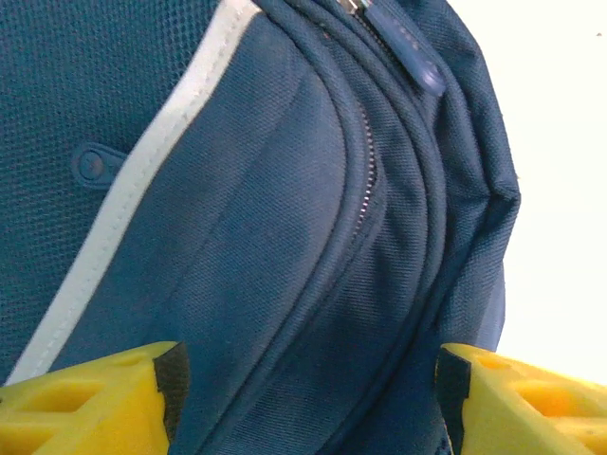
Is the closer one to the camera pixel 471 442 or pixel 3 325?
pixel 471 442

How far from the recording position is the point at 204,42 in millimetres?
91

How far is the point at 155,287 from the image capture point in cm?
10.0

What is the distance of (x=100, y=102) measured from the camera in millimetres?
93

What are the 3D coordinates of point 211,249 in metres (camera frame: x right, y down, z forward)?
(-0.024, 0.006, 0.098)

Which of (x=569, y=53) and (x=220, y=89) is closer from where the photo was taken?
(x=220, y=89)

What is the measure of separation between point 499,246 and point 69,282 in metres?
0.118

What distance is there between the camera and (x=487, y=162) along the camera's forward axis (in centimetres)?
10.6

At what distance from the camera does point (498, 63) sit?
14.6 centimetres

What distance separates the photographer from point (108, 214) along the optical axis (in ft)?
0.316

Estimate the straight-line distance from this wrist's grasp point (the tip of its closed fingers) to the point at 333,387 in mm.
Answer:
25

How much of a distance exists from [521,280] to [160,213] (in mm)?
140

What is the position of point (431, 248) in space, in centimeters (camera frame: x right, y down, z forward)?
(3.7, 0.6, 10.7)

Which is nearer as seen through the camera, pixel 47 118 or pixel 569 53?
pixel 47 118

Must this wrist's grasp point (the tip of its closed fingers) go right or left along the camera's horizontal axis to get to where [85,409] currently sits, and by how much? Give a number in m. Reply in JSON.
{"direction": "left", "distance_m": 0.038}

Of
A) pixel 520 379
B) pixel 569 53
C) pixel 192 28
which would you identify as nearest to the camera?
pixel 520 379

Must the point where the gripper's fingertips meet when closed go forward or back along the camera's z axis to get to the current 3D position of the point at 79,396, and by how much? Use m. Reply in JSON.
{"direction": "back", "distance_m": 0.022}

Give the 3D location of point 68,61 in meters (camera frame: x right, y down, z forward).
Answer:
(-0.059, -0.042, 0.092)

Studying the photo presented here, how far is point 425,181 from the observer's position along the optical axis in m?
0.105

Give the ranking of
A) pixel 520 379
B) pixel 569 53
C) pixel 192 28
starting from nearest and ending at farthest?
pixel 520 379 → pixel 192 28 → pixel 569 53

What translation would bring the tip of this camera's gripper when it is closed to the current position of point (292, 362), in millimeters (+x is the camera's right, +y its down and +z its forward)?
(-5, 6, 17)

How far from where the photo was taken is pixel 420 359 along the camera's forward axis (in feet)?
0.346

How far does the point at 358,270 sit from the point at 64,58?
0.314 feet

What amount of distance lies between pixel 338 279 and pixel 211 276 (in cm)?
3.5

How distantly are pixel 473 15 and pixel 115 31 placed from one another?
0.434 feet

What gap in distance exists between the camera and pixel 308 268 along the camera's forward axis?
9.8cm
